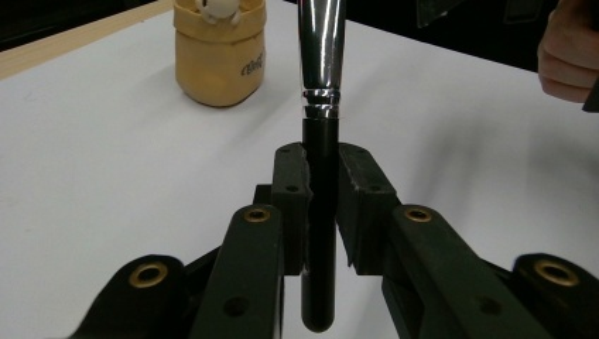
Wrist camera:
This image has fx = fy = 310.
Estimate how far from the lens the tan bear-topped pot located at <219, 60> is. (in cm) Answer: It's about 24.2cm away.
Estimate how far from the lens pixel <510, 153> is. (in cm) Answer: It's about 27.0cm away.
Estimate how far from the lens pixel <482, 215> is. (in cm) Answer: It's about 22.0cm away.
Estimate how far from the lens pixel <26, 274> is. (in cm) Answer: It's about 16.3cm away.
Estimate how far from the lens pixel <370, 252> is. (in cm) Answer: It's about 7.9cm away.
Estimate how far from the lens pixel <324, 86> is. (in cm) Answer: It's about 8.5cm away.
